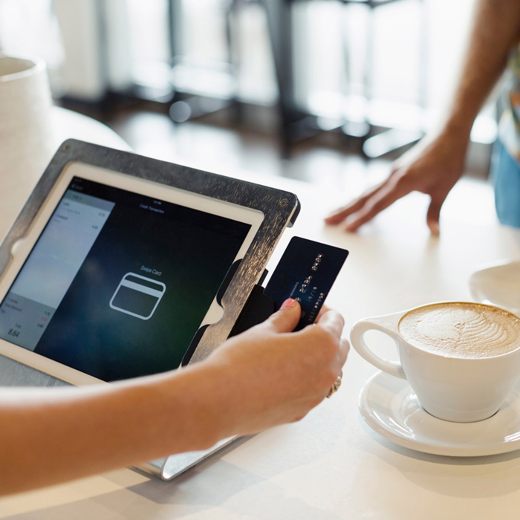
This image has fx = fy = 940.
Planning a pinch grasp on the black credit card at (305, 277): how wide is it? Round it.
roughly 2 inches
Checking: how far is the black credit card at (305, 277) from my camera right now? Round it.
roughly 31 inches
